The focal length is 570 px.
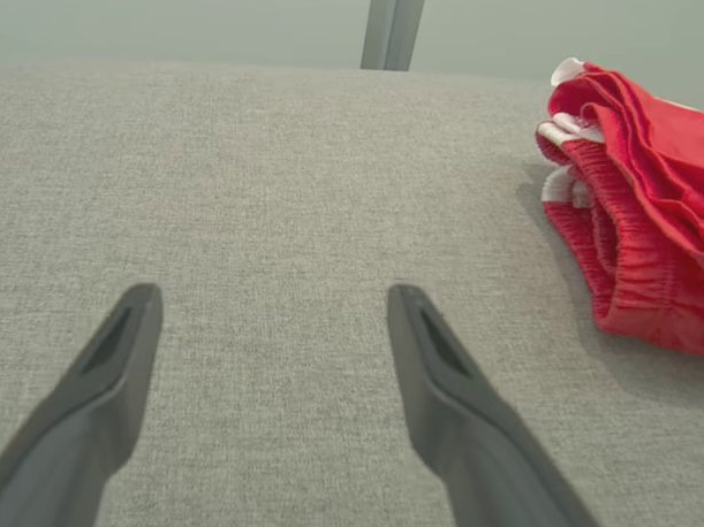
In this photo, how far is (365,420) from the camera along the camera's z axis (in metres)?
0.19

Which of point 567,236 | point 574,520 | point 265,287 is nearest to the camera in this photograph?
point 574,520

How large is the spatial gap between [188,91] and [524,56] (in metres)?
0.59

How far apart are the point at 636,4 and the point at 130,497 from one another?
34.02 inches

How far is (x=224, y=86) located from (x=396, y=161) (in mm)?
140

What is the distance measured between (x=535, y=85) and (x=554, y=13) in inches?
15.59

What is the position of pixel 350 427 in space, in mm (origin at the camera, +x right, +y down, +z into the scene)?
(-1, 53, 184)

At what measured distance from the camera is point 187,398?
18.1 cm

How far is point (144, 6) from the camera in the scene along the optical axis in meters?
0.67

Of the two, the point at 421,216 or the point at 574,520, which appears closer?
the point at 574,520

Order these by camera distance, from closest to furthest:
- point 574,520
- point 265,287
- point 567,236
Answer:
1. point 574,520
2. point 265,287
3. point 567,236

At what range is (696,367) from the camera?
229 mm

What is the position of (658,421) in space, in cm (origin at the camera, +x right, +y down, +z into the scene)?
(10.3, 5.4, 20.8)

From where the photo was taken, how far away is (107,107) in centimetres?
32.3

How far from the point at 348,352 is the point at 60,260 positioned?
0.401 ft

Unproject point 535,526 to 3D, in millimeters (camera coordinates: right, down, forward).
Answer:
(20, 30, 67)

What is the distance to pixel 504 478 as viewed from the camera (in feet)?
0.24

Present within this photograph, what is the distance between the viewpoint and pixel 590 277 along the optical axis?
0.25m

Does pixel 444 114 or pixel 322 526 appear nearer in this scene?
pixel 322 526

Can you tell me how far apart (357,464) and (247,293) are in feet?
0.26

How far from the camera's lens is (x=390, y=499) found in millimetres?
171

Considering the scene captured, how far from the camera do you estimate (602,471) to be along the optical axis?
0.626 ft

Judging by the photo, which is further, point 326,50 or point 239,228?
point 326,50
